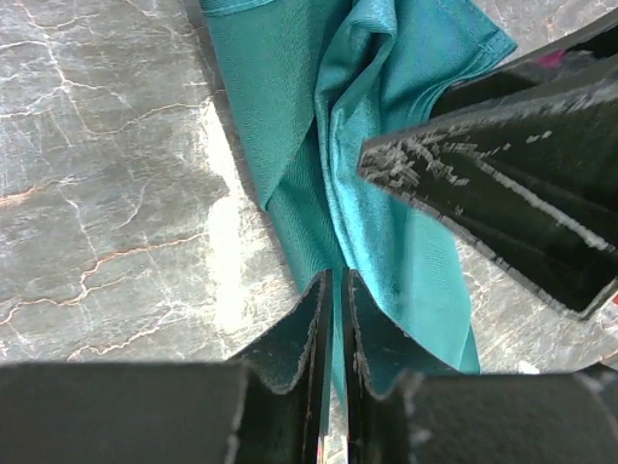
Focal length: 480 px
Range to point x=142, y=51 in millimeters? Roughly is fine. -> 164
Of point x=584, y=318 and point x=352, y=93, which sits deeper in the scene? -> point x=352, y=93
Tell me the distance from the viewpoint to point x=600, y=79. I need it in millimeters. Roughly is fine. -> 98
Point x=32, y=238 and point x=142, y=51: distance in millimeters? Roughly is fine. -> 74
